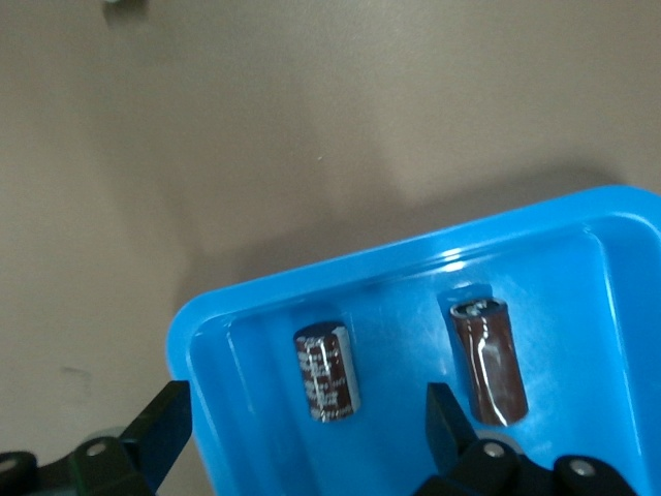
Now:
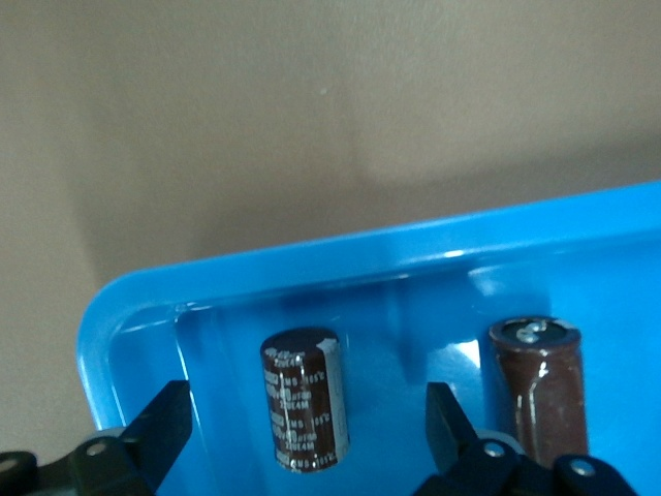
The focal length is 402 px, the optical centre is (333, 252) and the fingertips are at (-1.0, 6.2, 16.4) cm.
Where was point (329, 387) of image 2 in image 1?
[343, 359]
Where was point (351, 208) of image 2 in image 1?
[347, 234]
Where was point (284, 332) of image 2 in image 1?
[308, 326]
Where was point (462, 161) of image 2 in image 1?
[419, 196]
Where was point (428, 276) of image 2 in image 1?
[404, 277]
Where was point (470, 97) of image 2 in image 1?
[419, 153]
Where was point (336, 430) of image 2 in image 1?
[350, 389]
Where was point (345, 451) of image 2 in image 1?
[358, 403]
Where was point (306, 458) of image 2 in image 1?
[331, 410]
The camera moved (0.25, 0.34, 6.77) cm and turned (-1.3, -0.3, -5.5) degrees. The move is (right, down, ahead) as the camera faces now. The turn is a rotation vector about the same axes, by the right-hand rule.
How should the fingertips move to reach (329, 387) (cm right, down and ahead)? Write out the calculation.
Match in image 1: (343, 359)
Lens distortion: small
Corrected for the turn = (343, 359) rotated by (1.3, 0.3, 5.5) degrees = (335, 350)
Parallax in y = 350 - 387 = -37 px
Pixels from centre = 350 - 252 = 98 px
Depth = (focal length × move down - pixels from centre × move ahead) / parallax = (402 × 0.34 - 98 × 6.77) / (-37) = (136.68 - 663.46) / (-37) = -526.78 / (-37) = 14.2 cm
Right of the camera = (x - centre x) × depth / focal length = (329 - 333) × 14.2 / 402 = -0.1 cm
Down from the camera = (y - centre y) × depth / focal length = (387 - 252) × 14.2 / 402 = 4.8 cm
Offset = (right, down, depth) - fingertips = (-0.1, 4.8, 14.2) - (-1.0, 6.2, 16.4) = (0.9, -1.4, -2.2) cm
Between the fingers? maybe
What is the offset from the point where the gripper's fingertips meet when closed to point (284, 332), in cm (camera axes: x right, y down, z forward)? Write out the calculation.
Match in image 1: (308, 326)
Lens distortion: small, but the shift is too small to rely on once the turn is undone
Estimated depth ≈ 16.1 cm
Right of the camera = (x - centre x) × depth / focal length = (284 - 333) × 16.1 / 402 = -2.0 cm
Down from the camera = (y - centre y) × depth / focal length = (332 - 252) × 16.1 / 402 = 3.2 cm
Offset = (right, down, depth) - fingertips = (-2.0, 3.2, 16.1) - (-1.0, 6.2, 16.4) = (-1.0, -3.0, -0.3) cm
Between the fingers? no
